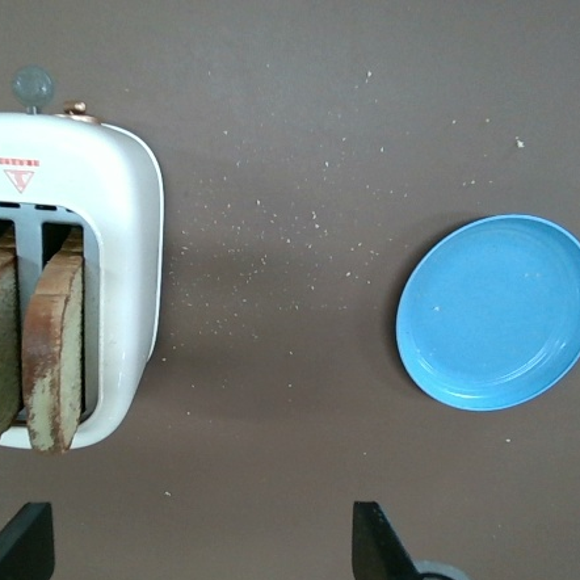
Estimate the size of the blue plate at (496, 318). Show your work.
Real size ≈ 19.6 cm
Opposite edges: (422, 387), (572, 237)
Apparent size = √((572 − 422)² + (387 − 237)²) = 212 px
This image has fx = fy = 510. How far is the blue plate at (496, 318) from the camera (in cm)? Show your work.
Distance from the camera = focal length × real size ÷ apparent size = 510 × 19.6 ÷ 212 = 47.2 cm
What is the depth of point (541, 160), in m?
0.467
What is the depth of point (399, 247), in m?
0.485
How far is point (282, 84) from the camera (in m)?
0.436
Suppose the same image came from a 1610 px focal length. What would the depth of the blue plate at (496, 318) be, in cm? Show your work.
Distance from the camera = focal length × real size ÷ apparent size = 1610 × 19.6 ÷ 212 = 148.8 cm
